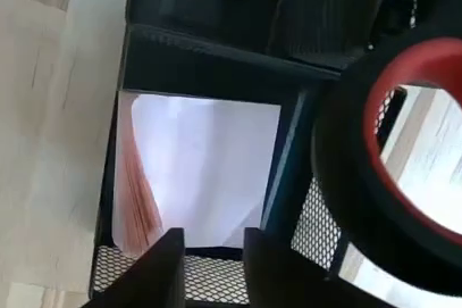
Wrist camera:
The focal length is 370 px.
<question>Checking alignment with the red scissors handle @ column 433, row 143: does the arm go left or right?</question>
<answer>right</answer>
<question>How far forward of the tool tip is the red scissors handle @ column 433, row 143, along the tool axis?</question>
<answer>100 millimeters</answer>
